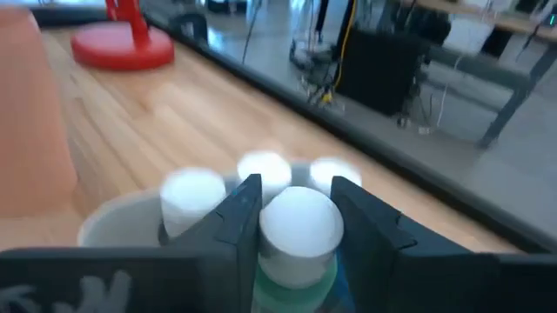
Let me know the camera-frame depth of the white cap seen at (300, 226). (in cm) About 8.5 centimeters.
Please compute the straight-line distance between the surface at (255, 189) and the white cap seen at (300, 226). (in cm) About 1.8 centimeters.
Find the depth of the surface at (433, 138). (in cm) About 212.9 centimeters.
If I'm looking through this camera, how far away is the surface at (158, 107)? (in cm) About 35.6 centimeters.
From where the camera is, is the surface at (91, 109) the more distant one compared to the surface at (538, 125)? Nope.
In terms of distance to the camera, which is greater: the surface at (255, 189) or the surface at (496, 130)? The surface at (496, 130).
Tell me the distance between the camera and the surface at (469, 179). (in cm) About 179.0 centimeters.
